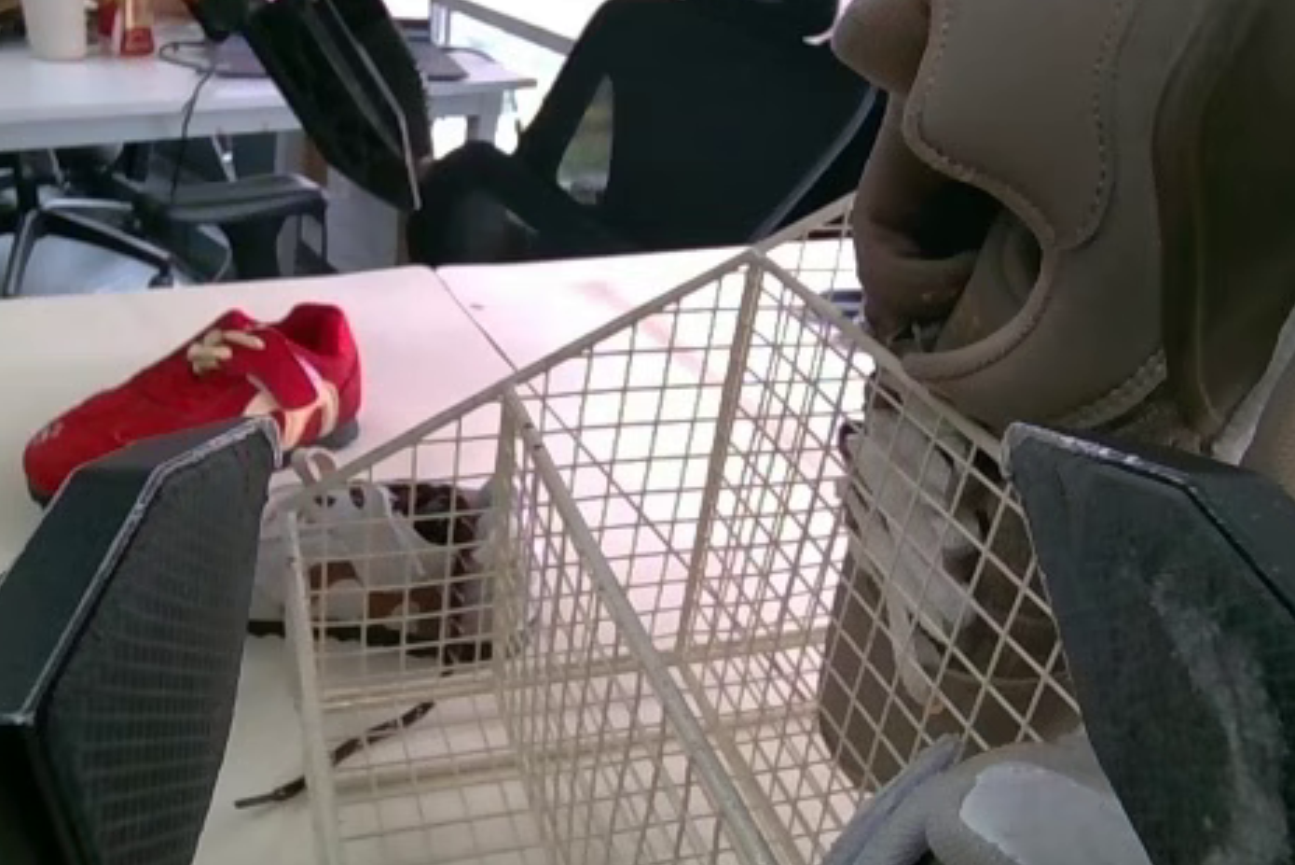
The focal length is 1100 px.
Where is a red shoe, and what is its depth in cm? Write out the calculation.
Position in the image: (292, 370)
Endpoints: (50, 423), (358, 365)
Size in the image = √((358 - 50)² + (423 - 365)²) = 313 px
Real size ≈ 14.4 cm
Distance = focal length × real size / size in the image = 1100 × 14.4 / 313 = 50.6 cm
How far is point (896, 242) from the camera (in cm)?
23.8
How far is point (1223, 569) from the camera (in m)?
0.070
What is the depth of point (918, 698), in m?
0.280
